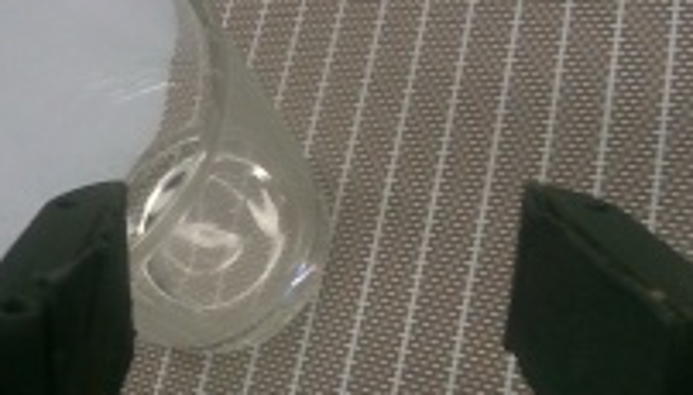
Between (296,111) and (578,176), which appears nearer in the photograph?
(578,176)

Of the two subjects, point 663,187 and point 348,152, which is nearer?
point 663,187

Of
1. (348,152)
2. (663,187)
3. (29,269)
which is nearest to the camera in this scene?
(29,269)

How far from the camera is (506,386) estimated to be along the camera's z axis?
0.591 ft

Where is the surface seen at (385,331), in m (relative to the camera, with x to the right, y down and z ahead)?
(0.009, 0.034, 0.191)

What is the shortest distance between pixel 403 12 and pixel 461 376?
104 mm

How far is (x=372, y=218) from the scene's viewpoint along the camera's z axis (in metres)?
0.202

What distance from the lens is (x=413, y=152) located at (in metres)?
0.205

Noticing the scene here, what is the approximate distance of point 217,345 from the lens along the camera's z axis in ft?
0.632

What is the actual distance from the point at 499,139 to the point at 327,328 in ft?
0.217

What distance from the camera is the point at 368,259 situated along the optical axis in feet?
0.650

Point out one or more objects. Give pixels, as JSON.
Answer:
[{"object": "small clear glass", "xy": [108, 173]}]

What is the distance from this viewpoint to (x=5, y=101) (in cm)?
16.8

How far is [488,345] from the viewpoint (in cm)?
18.4

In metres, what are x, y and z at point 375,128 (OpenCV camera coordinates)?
(0.008, -0.019, 0.210)

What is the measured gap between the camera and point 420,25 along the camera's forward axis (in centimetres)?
21.7

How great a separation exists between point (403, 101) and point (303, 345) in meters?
0.072
